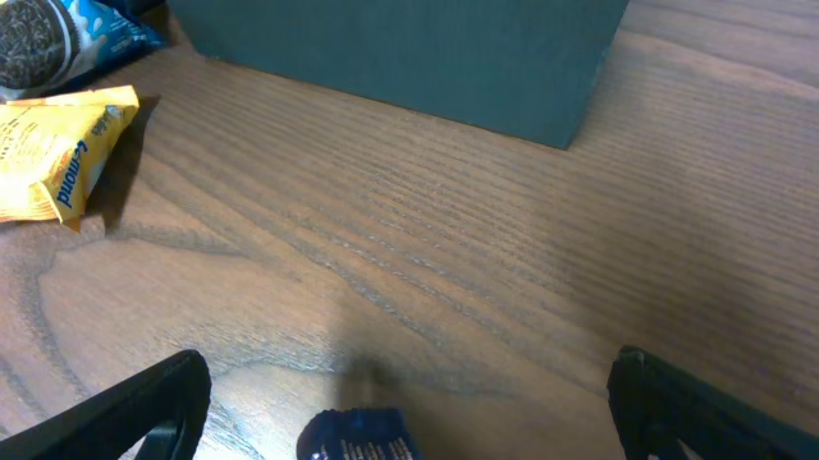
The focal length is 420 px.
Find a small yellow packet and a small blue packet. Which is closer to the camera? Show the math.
Small yellow packet: at (60, 129), depth ~ 17.6 cm
Small blue packet: at (360, 433), depth ~ 11.8 cm
Comparison: 11.8 < 17.6
Answer: small blue packet
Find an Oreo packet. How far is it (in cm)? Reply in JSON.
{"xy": [69, 38], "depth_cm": 20.2}
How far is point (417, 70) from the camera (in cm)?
17.1
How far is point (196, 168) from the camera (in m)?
0.193
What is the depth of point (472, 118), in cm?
18.2
